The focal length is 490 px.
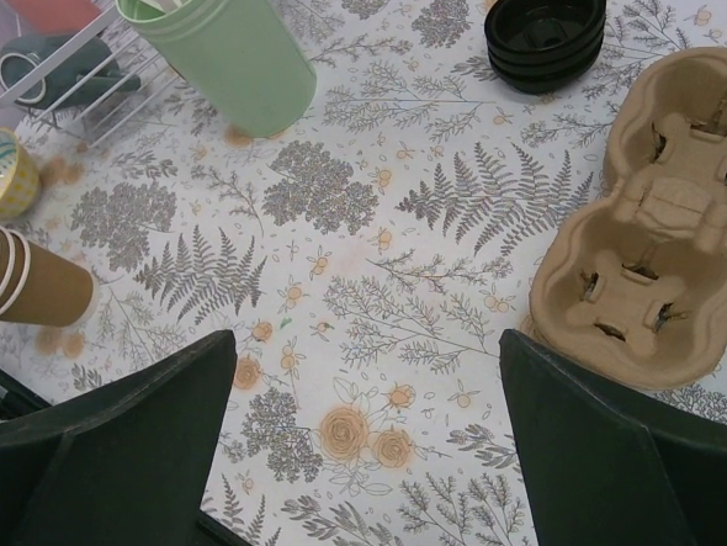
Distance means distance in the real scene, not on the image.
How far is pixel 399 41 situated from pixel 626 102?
0.808 ft

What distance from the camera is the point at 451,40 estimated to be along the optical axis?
0.456 m

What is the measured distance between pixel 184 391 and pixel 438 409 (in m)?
0.276

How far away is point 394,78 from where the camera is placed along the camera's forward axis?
46.5cm

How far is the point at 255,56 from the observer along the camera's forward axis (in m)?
0.418

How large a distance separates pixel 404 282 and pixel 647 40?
27.9cm

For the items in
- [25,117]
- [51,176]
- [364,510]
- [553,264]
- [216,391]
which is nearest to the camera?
[216,391]

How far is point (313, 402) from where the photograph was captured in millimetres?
393

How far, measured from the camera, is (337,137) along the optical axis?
0.468 m

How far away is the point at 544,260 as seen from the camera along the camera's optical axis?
0.978 ft

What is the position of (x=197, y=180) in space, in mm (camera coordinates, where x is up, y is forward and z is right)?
(98, 515, -175)

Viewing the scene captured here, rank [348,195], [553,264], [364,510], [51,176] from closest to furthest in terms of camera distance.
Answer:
1. [553,264]
2. [364,510]
3. [348,195]
4. [51,176]

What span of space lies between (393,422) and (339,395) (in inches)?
1.96

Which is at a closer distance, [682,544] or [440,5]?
[682,544]

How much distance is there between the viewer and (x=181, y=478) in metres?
0.109

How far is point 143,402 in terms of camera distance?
0.299 ft

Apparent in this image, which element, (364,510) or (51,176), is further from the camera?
(51,176)

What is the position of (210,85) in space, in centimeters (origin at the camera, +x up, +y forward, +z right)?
(16.7, 43.4, -13.7)

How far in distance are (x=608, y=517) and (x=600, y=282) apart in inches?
10.51

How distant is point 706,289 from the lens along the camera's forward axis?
10.80 inches

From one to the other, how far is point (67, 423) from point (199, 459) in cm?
4.8

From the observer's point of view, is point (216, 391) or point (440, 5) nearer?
point (216, 391)

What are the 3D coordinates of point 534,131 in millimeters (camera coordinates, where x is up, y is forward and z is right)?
(117, 399, 141)
